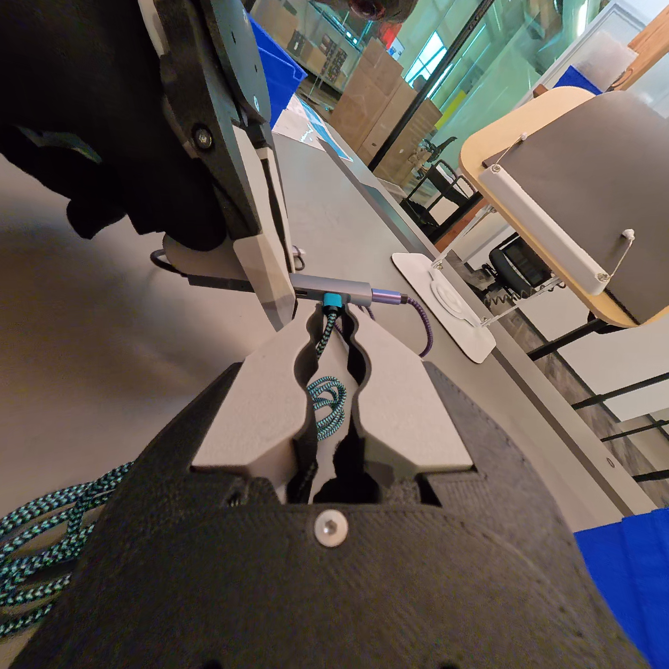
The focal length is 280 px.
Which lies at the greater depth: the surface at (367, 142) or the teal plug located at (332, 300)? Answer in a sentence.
Of the pair the surface at (367, 142) and the teal plug located at (332, 300), the one farther out is the surface at (367, 142).
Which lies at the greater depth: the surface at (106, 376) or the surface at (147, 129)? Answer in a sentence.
Of the pair the surface at (106, 376) and the surface at (147, 129), the one farther out is the surface at (106, 376).
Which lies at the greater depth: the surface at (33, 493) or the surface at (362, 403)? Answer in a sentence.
Of the pair the surface at (33, 493) and the surface at (362, 403), the one farther out is the surface at (33, 493).
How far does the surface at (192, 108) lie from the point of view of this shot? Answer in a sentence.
From the look of it, the surface at (192, 108) is 9.4 cm from the camera.
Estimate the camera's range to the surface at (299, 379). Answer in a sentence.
From where the picture was taken, the surface at (299, 379) is about 9.4 cm away.
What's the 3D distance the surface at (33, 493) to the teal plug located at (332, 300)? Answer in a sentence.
As the crow flies, the surface at (33, 493) to the teal plug located at (332, 300) is 14.5 cm.
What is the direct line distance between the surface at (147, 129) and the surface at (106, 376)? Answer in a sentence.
Measured point to point, the surface at (147, 129) and the surface at (106, 376) are 11.5 cm apart.
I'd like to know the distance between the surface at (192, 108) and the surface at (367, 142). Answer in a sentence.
Measured point to point, the surface at (192, 108) and the surface at (367, 142) are 367.6 cm apart.
